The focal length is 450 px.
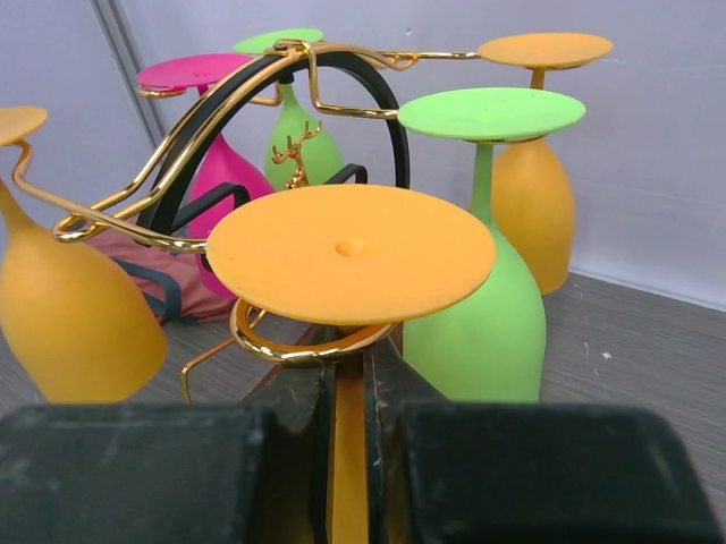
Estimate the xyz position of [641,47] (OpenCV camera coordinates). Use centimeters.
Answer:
(23.9, -19.4, 37.1)

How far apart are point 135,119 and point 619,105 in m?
0.717

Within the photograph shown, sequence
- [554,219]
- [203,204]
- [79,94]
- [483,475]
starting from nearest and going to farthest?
[483,475], [203,204], [554,219], [79,94]

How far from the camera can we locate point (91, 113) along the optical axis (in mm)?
688

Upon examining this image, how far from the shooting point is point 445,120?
0.587ft

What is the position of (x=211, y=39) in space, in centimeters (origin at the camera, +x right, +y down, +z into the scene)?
(-20.0, -32.7, 60.7)

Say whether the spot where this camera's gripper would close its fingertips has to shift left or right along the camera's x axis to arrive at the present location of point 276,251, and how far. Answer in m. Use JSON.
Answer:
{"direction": "left", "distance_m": 0.018}

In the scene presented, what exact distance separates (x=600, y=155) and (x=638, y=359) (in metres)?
0.200

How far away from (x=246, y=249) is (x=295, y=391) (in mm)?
43

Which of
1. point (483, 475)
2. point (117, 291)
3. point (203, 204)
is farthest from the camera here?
point (117, 291)

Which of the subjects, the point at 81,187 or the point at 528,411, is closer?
the point at 528,411

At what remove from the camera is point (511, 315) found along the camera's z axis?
210mm

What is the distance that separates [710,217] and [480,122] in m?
0.377

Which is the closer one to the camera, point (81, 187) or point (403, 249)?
point (403, 249)

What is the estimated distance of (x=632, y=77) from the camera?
386 mm

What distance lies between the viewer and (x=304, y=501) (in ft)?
0.202

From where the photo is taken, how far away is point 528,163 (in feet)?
0.963

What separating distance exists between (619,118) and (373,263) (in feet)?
1.344

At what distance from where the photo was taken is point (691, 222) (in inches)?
16.91

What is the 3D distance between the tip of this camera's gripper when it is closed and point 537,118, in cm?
10.8

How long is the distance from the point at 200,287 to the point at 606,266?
0.460m

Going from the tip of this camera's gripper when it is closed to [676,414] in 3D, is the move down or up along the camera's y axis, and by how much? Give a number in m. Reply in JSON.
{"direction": "down", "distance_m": 0.094}

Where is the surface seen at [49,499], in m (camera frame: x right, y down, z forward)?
(-0.021, 0.015, 0.031)

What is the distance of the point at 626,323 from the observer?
43.5 centimetres

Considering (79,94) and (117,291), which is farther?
(79,94)

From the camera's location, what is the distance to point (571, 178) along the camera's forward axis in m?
0.467

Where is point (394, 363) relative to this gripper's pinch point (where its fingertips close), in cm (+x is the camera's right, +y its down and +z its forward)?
(1.1, 0.2, -4.7)
